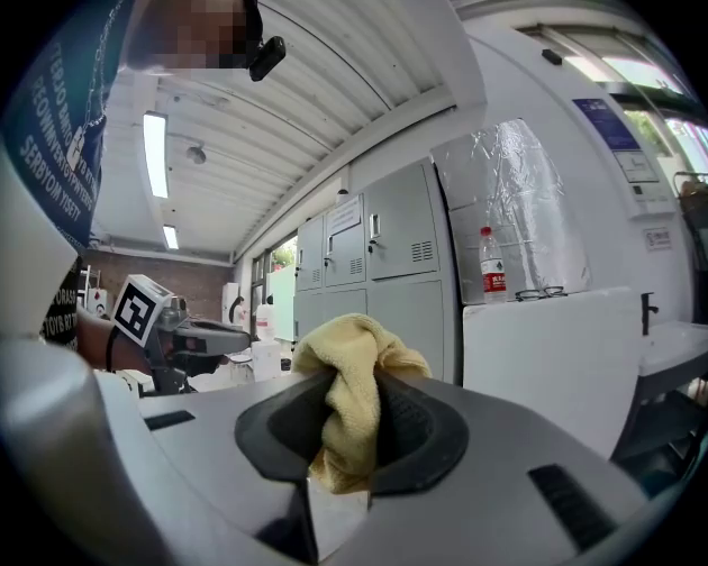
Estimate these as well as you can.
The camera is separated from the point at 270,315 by 211.6 cm.
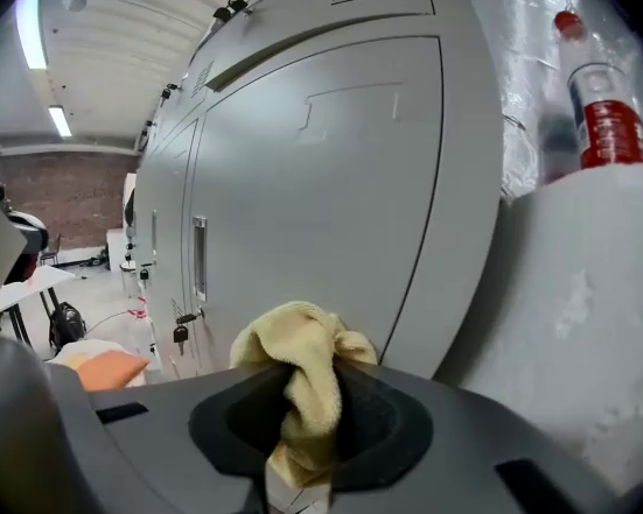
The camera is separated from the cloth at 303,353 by 8.6 cm.
